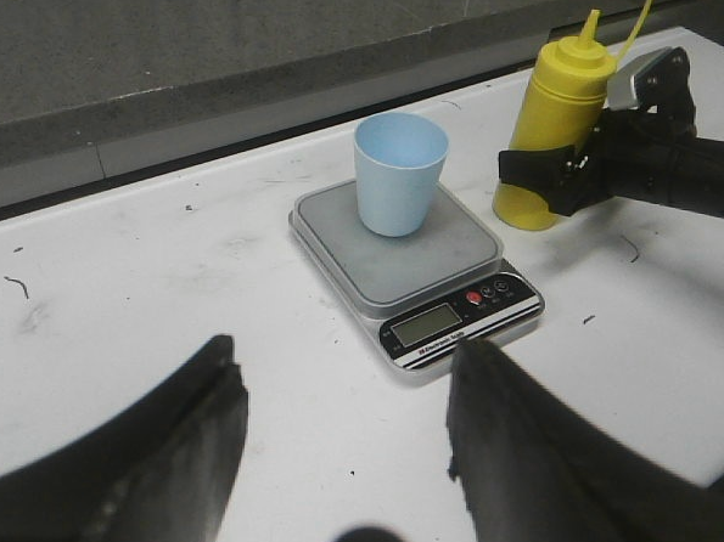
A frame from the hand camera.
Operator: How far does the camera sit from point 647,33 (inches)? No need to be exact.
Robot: 36 in.
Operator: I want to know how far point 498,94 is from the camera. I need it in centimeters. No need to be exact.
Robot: 76 cm.
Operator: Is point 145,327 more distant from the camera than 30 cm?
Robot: Yep.
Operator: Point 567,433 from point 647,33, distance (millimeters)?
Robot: 1004 mm.
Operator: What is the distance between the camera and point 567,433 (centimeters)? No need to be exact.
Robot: 8 cm.
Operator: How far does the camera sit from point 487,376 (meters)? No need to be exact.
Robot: 0.10 m.
